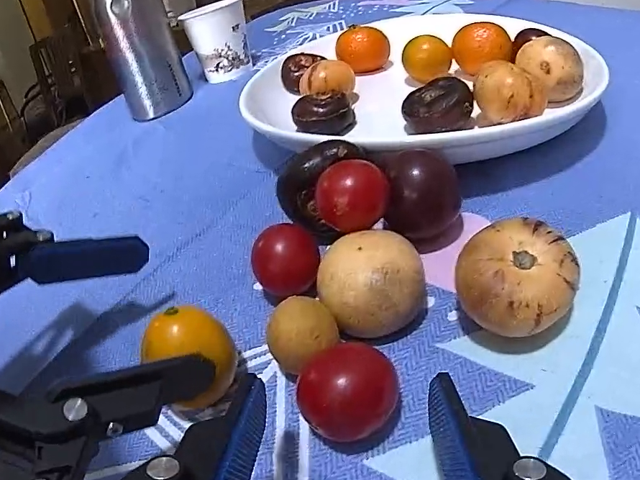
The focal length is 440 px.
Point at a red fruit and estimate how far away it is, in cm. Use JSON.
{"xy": [283, 254], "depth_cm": 18.0}
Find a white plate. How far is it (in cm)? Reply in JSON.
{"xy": [383, 114], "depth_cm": 28.4}
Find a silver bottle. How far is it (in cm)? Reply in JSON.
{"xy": [128, 1], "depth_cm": 32.1}
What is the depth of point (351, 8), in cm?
55.5
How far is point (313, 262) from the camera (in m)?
0.184
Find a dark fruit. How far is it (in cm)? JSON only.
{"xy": [423, 206], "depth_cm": 18.3}
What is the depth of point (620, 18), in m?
0.406
